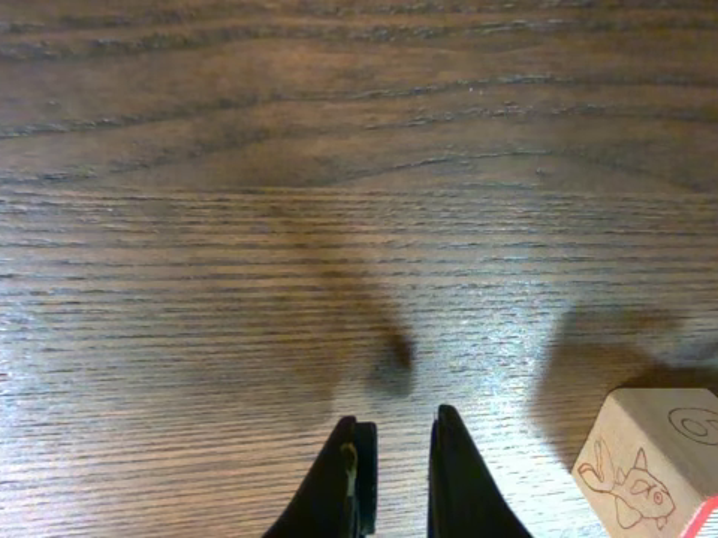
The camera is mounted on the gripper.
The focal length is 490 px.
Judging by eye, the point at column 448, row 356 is 4.0 inches from the camera.
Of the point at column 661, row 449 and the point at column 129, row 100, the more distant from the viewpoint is the point at column 661, row 449.
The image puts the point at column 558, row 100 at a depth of 3.1 inches.
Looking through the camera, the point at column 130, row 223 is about 3.1 inches away.
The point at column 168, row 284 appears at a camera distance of 3.3 inches.
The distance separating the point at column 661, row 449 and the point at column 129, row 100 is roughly 4.6 inches.
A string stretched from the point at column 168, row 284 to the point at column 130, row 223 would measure 0.5 inches.
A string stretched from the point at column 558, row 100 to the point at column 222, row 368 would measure 3.0 inches.
